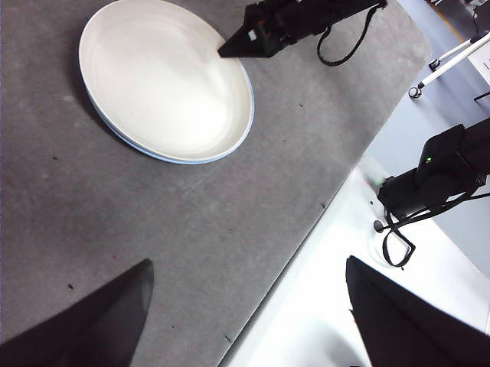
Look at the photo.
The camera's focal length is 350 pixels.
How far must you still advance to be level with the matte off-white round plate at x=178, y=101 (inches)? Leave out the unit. 12.9
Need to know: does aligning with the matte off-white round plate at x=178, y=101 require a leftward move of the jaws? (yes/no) Yes
